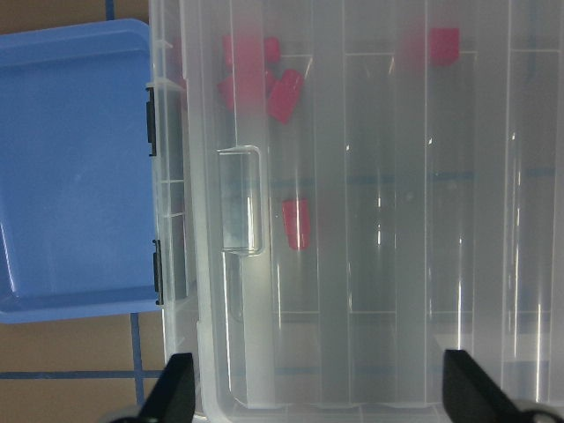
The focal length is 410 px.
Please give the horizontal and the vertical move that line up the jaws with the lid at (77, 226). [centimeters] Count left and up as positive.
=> (+26.8, +0.2)
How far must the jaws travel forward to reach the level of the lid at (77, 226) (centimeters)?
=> 33.8
